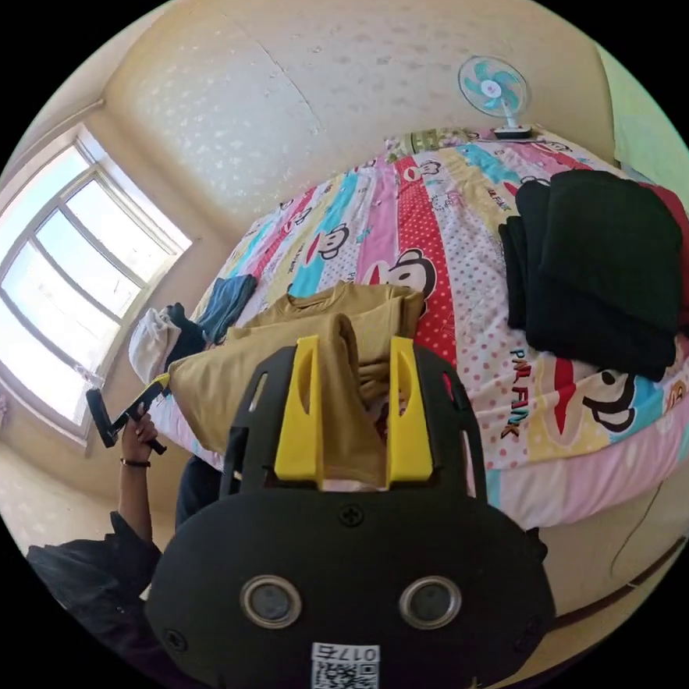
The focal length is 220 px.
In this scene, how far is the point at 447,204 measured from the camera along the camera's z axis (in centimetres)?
45.9

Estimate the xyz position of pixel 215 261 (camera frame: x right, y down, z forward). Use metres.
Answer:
(-1.094, -0.706, 1.608)

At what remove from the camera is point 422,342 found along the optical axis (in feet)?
1.014

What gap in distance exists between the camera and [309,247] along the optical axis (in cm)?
68.9

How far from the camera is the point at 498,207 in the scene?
1.254 feet

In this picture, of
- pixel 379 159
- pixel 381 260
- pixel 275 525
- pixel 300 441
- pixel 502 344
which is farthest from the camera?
pixel 379 159

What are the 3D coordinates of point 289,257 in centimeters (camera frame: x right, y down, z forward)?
(-19.3, -30.4, 72.6)

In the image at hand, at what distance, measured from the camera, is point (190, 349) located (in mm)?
703

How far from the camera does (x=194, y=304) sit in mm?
1448

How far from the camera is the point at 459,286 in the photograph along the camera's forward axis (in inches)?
13.02

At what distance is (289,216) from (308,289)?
2.769 ft

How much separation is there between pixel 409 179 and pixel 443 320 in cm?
70.8

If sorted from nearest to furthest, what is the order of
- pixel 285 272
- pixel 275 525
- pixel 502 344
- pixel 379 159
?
1. pixel 275 525
2. pixel 502 344
3. pixel 285 272
4. pixel 379 159

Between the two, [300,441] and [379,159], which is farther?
[379,159]

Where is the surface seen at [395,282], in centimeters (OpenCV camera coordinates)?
(9.9, -12.3, 41.4)

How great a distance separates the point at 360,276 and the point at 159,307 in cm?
157.1

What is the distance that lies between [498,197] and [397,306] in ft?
1.473

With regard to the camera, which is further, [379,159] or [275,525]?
[379,159]

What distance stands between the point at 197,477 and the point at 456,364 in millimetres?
645

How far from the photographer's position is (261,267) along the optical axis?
0.845m

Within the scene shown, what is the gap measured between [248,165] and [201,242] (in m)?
0.752

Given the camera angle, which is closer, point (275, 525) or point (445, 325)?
point (275, 525)

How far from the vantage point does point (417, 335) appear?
0.321 metres
